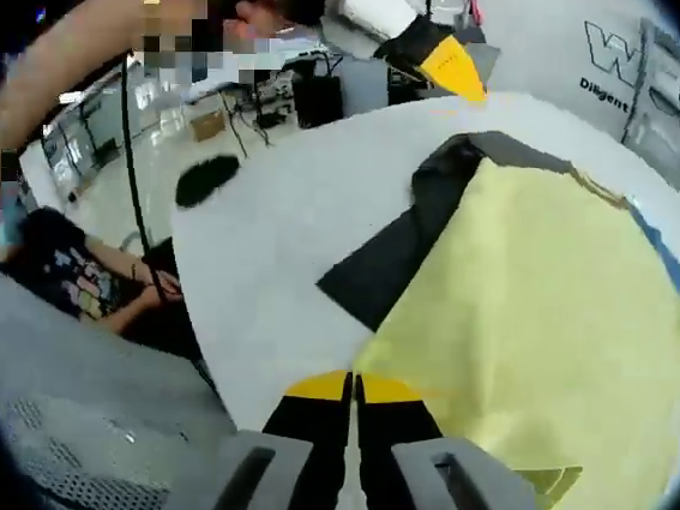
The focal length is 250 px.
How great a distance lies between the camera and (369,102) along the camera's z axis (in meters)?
1.826

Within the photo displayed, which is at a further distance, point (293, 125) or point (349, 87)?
point (293, 125)

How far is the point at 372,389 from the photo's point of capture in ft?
0.294

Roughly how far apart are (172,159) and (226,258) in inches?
128.73

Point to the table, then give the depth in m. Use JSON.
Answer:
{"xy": [262, 233], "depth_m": 0.218}

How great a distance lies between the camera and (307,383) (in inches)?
3.69

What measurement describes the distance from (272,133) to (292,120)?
14.92 inches

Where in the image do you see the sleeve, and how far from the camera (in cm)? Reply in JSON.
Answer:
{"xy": [401, 245], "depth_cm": 18.8}

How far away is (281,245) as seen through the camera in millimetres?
204

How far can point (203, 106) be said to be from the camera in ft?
8.561

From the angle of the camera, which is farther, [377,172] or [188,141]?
[188,141]

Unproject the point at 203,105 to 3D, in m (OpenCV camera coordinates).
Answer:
(-1.850, -2.013, 2.599)

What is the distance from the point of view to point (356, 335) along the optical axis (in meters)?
0.146

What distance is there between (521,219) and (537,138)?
295mm

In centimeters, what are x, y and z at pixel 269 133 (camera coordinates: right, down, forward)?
(-79.6, -135.2, 252.1)

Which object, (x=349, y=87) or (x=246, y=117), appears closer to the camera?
(x=349, y=87)

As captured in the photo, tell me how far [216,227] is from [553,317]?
0.997ft

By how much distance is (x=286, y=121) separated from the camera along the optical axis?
8.847 ft

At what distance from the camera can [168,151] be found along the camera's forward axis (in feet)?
8.606
